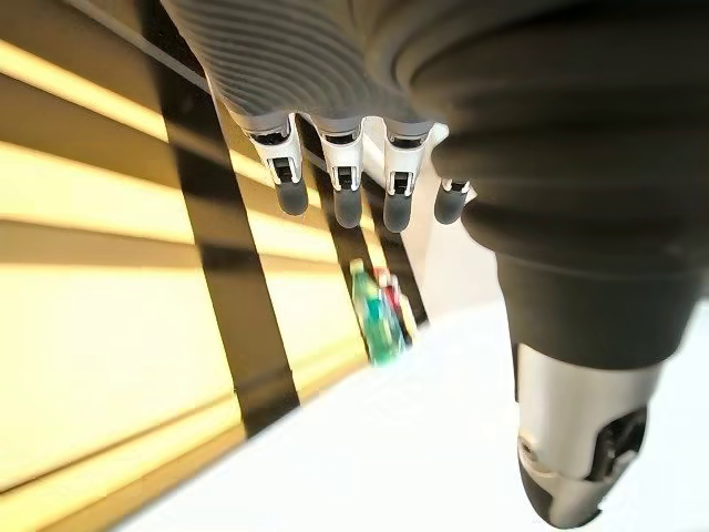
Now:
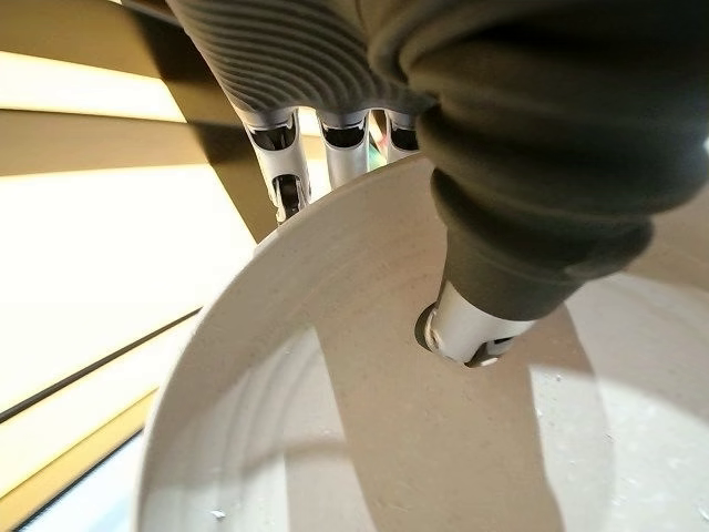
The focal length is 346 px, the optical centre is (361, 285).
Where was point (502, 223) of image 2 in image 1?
on the gripper
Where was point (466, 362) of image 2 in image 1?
on the gripper
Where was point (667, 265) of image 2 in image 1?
out of view
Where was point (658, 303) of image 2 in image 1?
out of view
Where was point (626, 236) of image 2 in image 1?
on the gripper
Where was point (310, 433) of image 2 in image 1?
out of view
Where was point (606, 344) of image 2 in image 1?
out of view
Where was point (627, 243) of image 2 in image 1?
on the gripper
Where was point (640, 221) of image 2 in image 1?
on the gripper
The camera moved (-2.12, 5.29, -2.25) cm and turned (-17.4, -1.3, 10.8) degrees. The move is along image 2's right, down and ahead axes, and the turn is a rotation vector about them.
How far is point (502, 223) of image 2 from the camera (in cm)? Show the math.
In image 1: it moves with the camera, so can't triangulate
Depth by eye ≈ 6.5 cm
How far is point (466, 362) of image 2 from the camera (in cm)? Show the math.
In image 1: it moves with the camera, so can't triangulate
Depth by eye ≈ 10.6 cm
